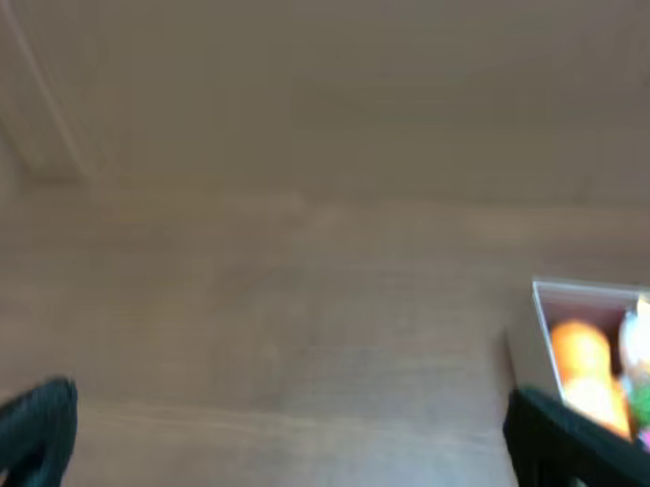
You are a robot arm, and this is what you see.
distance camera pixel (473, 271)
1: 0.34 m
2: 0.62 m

2

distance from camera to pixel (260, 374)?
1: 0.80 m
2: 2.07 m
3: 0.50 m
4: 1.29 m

3

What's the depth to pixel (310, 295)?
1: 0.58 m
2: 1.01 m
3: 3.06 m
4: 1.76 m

1

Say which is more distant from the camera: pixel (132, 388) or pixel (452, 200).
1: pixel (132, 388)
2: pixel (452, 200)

2

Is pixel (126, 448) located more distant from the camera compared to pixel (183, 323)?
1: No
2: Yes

1

